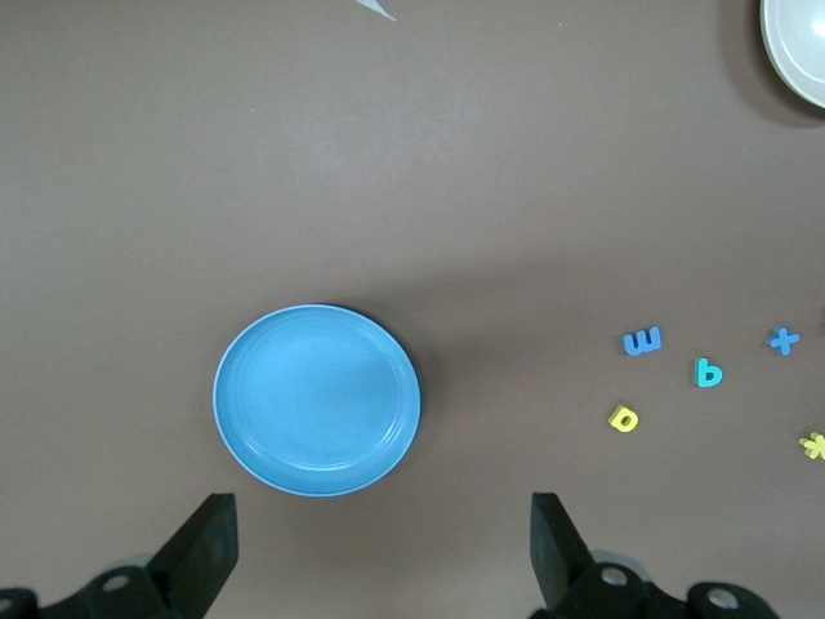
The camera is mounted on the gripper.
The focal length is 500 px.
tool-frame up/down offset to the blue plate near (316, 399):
5.1 centimetres down
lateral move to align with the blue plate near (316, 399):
9.0 centimetres left
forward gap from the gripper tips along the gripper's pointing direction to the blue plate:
33.2 centimetres
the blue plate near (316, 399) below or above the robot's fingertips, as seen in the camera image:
above
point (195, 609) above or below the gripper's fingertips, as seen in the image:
below
